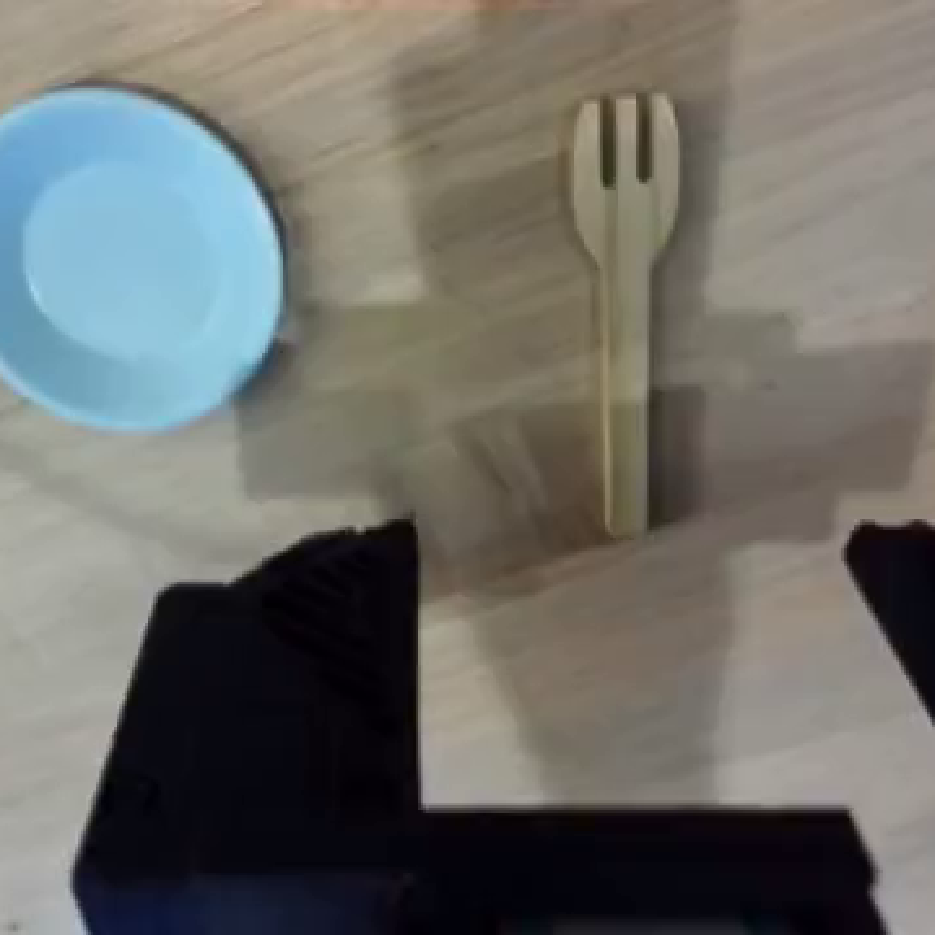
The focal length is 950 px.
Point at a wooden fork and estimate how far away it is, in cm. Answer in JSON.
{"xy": [627, 141], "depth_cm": 22.1}
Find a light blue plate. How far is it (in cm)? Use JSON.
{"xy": [107, 242], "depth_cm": 22.5}
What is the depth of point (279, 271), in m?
0.223
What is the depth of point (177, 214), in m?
0.221
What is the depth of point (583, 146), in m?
0.222
